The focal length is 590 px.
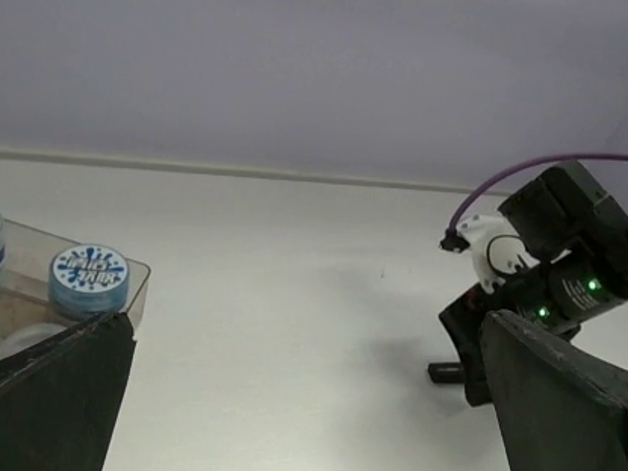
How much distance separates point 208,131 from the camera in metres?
0.79

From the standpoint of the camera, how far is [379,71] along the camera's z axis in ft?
2.66

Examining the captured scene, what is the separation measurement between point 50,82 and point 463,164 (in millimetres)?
617

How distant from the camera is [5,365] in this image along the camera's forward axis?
0.10 m

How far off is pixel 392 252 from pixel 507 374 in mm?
646

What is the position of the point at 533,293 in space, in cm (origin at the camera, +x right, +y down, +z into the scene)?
(18.4, 4.8, 48.9)

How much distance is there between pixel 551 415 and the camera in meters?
0.10

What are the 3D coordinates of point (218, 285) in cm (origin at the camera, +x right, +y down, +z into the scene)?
(-10.1, 5.3, 63.0)

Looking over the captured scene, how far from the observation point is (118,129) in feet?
2.47

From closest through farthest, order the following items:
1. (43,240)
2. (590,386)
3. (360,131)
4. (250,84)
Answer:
(590,386), (43,240), (250,84), (360,131)

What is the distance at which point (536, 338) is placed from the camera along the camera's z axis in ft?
0.38

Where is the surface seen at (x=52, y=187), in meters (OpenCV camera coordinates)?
(-0.296, -0.054, 0.676)

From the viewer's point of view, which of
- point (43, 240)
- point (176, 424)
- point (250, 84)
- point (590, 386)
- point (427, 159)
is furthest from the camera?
point (427, 159)

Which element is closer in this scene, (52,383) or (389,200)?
(52,383)

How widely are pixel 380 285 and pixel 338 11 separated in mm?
342

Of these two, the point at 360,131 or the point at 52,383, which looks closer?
the point at 52,383

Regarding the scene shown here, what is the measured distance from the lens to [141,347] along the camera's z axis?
0.54m

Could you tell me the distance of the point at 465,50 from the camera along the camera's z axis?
2.719 ft

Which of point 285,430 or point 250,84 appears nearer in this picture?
point 285,430

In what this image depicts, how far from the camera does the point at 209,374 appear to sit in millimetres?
539

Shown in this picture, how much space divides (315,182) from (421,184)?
191 millimetres

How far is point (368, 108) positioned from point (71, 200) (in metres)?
0.41

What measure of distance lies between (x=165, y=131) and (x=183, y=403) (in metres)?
0.40
